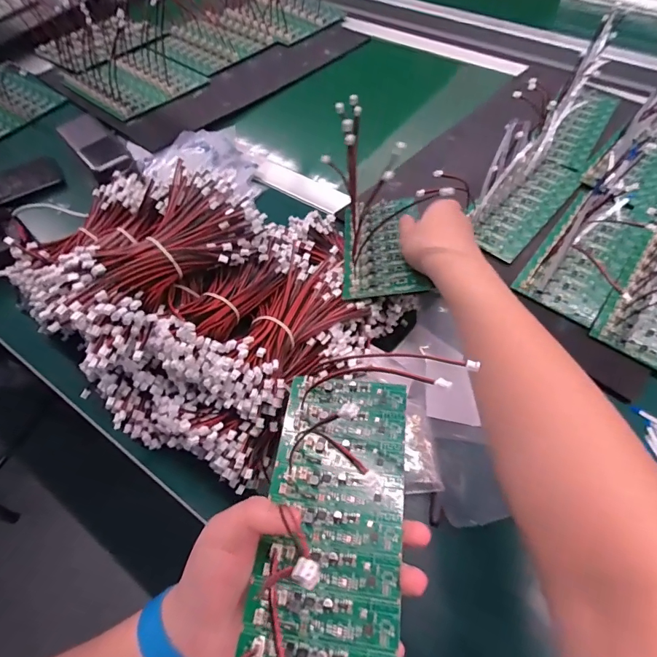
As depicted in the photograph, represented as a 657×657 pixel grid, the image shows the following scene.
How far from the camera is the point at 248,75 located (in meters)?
0.674

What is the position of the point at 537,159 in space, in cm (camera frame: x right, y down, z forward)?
(26.3, -21.3, 51.3)

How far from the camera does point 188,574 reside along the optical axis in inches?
9.05

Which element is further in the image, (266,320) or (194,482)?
(194,482)

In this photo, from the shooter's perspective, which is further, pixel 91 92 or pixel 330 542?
pixel 91 92

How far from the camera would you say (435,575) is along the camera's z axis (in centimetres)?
33.0

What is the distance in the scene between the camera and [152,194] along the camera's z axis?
359mm

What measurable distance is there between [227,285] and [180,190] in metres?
0.087

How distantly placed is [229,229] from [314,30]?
2.041 ft

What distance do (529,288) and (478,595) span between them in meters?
0.285

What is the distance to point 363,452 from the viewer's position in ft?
0.881

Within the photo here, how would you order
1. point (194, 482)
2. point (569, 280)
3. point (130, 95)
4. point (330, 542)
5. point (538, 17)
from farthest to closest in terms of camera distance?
point (538, 17) → point (130, 95) → point (569, 280) → point (194, 482) → point (330, 542)

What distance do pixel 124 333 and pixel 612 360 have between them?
0.425 m

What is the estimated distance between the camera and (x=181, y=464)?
382 millimetres

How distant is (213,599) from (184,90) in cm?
68.5

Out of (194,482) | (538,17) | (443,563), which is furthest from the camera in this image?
(538,17)

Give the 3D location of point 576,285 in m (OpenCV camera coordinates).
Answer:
(0.260, -0.045, 0.428)

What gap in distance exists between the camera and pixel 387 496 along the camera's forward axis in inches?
9.87

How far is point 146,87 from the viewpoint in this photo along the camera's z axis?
0.630 metres

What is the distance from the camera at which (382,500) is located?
0.250 m

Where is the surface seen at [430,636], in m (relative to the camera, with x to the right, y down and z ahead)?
(0.078, 0.235, 0.311)

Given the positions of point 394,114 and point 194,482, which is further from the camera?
point 394,114

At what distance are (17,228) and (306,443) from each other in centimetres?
44.4
